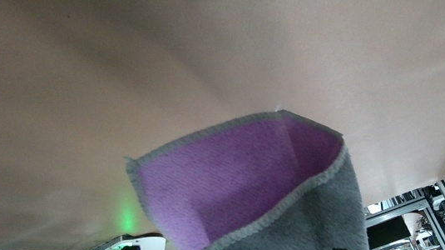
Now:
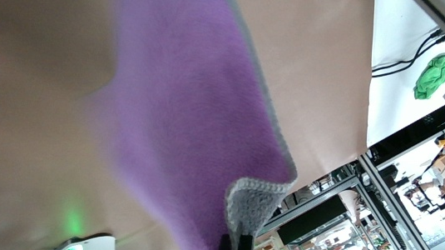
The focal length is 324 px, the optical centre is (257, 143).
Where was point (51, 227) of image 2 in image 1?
[105, 223]
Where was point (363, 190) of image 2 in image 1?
[432, 214]
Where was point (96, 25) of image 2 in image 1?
[179, 13]
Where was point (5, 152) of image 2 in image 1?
[64, 150]
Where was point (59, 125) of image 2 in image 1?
[122, 126]
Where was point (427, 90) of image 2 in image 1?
out of view
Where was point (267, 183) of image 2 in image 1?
moved
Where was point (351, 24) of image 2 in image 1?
out of view
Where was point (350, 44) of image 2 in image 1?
out of view
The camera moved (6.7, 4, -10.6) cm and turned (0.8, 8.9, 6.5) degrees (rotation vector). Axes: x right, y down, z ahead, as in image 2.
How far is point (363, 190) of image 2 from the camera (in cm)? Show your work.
In image 1: (432, 214)
Lens distortion: small
Corrected for the turn = (432, 214) rotated by (-0.8, -8.9, -6.5) degrees = (379, 197)
Disparity in x = 379 - 363 = 16 px
Pixels from centre = 379 - 257 = 122 px
Depth = (focal length · move right - pixels from centre · move ahead) / disparity = (324 · 6.7 - 122 · (-10.6)) / 16 = (2170.8 - (-1293.2)) / 16 = 3464 / 16 = 216.5 cm
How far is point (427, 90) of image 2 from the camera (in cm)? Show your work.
In image 1: out of view, so can't triangulate
Depth by eye ≈ 112.7 cm
